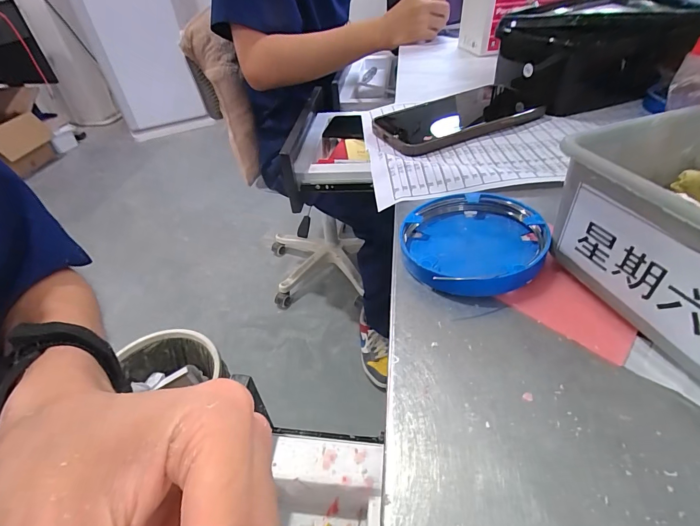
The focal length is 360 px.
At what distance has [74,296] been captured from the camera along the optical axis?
0.266 metres

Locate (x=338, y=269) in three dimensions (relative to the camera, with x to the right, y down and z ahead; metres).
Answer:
(-0.046, 0.027, 1.399)

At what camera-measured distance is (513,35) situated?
36.2cm

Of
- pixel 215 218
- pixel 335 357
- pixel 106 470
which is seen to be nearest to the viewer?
pixel 106 470

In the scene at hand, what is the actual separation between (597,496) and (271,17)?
2.678 feet

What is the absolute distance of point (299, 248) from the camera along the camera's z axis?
4.934 feet

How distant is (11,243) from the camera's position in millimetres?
246

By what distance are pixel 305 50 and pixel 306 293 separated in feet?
2.840

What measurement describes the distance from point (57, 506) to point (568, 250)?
0.712ft

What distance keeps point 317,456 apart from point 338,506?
0.136 ft

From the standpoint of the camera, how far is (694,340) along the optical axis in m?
0.134

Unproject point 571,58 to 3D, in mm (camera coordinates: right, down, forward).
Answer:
(202, -187, 328)

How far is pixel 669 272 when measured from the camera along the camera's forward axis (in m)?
0.136

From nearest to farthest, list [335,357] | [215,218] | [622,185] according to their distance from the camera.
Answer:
1. [622,185]
2. [335,357]
3. [215,218]

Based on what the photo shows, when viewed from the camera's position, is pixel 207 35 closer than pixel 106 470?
No

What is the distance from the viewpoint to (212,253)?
1770mm

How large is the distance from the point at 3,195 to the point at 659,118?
0.400m

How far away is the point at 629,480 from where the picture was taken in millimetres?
120

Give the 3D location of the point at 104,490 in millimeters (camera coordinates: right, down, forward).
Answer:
(-72, 67, 105)

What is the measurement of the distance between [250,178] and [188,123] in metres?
1.871

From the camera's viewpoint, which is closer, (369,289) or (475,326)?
(475,326)

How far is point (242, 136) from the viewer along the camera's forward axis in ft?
3.218

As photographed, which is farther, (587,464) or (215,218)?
(215,218)
